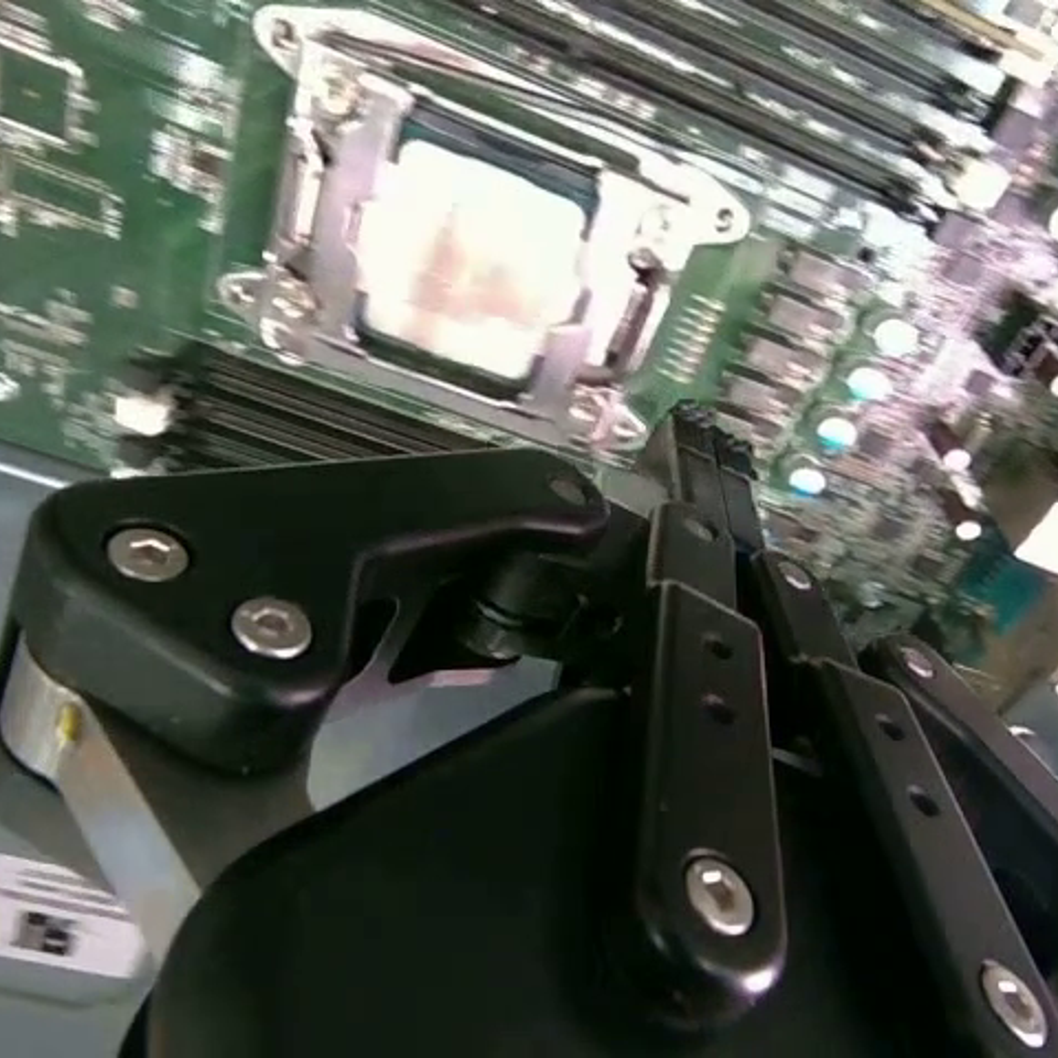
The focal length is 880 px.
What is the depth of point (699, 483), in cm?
13.6
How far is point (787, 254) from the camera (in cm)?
18.9
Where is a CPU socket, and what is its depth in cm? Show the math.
Location: (479, 247)
Endpoints: (389, 387), (522, 77)
Size in pixels = √((522 − 389)² + (387 − 77)²) = 337 px
Actual size ≈ 7.5 cm
Distance = focal length × actual size / size in pixels = 880 × 7.5 / 337 = 19.6 cm
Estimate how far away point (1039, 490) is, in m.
0.201
